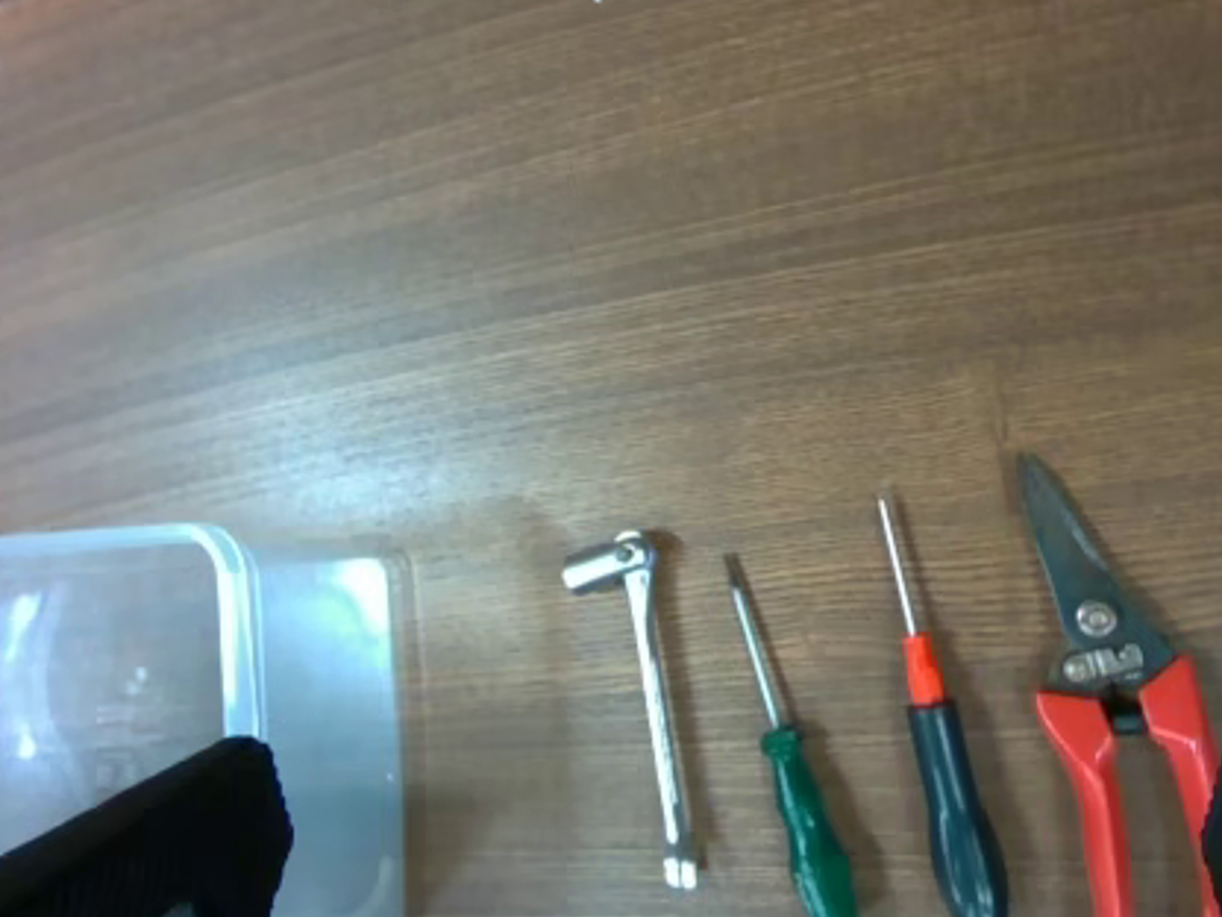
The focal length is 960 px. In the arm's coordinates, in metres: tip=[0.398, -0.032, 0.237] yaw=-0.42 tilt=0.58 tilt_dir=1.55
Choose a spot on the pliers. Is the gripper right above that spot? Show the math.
Pliers: at (1117, 683)
Where the gripper would land: (920, 609)
Gap right in the picture ~ 0.064 m
Gap up in the picture ~ -0.021 m
Picture right, in the arm's axes = (cos(yaw), sin(yaw)) = (cos(-0.42), sin(-0.42)) = (0.913, -0.408)
Picture up, in the arm's axes = (-sin(yaw), cos(yaw)) = (0.408, 0.913)
Move = gap right * picture right + gap up * picture up = 0.064 * (0.913, -0.408) + (-0.021) * (0.408, 0.913) = (0.050, -0.045) m
Goal = tip + move = (0.398, -0.032) + (0.050, -0.045) = (0.448, -0.077) m
Distance to move = sqrt(0.050**2 + (-0.045)**2) = 0.067 m
Lined up (within 0.02 m)? 0.067 >= 0.02, so no
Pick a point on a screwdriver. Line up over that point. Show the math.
Screwdriver: at (967, 856)
Where the gripper would land: (920, 609)
Gap right in the picture ~ 0.016 m
Gap up in the picture ~ -0.077 m
Picture right, in the arm's axes = (cos(yaw), sin(yaw)) = (cos(-0.42), sin(-0.42)) = (0.913, -0.408)
Picture up, in the arm's axes = (-sin(yaw), cos(yaw)) = (0.408, 0.913)
Move = gap right * picture right + gap up * picture up = 0.016 * (0.913, -0.408) + (-0.077) * (0.408, 0.913) = (-0.017, -0.077) m
Goal = tip + move = (0.398, -0.032) + (-0.017, -0.077) = (0.381, -0.109) m
Distance to move = sqrt((-0.017)**2 + (-0.077)**2) = 0.079 m
Lined up to begin with (within 0.02 m)? 0.079 >= 0.02, so no
